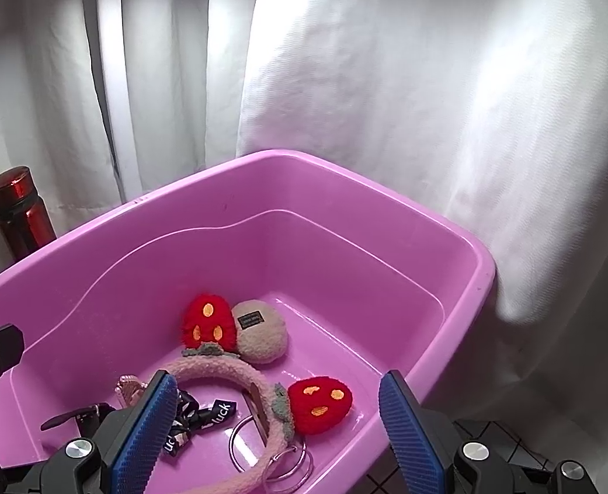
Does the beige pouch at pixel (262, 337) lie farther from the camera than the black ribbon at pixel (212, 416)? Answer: Yep
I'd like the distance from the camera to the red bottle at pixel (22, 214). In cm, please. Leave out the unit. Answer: 34.1
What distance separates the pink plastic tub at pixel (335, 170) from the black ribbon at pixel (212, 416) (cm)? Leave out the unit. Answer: 25.6
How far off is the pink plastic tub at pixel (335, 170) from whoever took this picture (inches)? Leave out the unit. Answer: 13.2
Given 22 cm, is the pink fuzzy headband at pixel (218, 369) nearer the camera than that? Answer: Nope
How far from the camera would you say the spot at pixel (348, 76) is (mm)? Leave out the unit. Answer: 307
